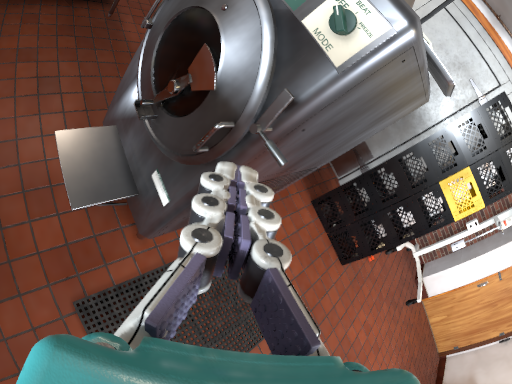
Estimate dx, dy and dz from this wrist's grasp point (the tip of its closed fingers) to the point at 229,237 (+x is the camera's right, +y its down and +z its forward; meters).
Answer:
(0.003, 0.016, -0.053)

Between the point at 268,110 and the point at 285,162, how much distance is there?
103 mm

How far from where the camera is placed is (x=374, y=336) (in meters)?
2.113

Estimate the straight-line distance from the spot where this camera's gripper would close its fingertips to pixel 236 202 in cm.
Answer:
2.0

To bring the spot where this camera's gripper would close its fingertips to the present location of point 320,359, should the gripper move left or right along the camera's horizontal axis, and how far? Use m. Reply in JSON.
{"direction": "right", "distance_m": 0.027}

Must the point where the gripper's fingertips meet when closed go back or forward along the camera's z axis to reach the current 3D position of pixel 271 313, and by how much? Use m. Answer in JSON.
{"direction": "back", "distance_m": 0.068}

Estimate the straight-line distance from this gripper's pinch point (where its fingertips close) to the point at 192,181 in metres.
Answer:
0.590

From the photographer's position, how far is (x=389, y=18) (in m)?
0.337

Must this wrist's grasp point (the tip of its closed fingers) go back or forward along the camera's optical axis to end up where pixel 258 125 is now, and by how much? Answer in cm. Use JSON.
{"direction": "forward", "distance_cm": 34.0}

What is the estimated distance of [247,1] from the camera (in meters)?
0.471

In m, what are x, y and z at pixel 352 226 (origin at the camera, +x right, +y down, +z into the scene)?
(0.789, 0.282, 2.069)

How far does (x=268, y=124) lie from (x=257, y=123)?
0.025 m

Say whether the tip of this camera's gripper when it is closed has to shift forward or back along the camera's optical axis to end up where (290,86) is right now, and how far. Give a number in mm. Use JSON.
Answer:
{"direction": "forward", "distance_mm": 332}

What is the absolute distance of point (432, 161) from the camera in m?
1.590

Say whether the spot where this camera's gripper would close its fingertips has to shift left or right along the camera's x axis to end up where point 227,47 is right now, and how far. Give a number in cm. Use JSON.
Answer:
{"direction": "left", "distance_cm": 4.9}

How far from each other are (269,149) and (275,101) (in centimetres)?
8.9

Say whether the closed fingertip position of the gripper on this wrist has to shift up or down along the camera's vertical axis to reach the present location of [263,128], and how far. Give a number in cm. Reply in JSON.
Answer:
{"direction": "up", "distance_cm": 12.0}

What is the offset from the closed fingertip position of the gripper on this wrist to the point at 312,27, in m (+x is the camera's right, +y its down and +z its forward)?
(0.117, -0.305, 0.271)

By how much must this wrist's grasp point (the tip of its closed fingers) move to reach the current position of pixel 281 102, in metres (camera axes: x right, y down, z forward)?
(0.058, -0.161, 0.307)

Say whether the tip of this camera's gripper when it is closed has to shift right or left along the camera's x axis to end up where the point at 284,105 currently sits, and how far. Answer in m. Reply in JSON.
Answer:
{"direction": "right", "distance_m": 0.063}
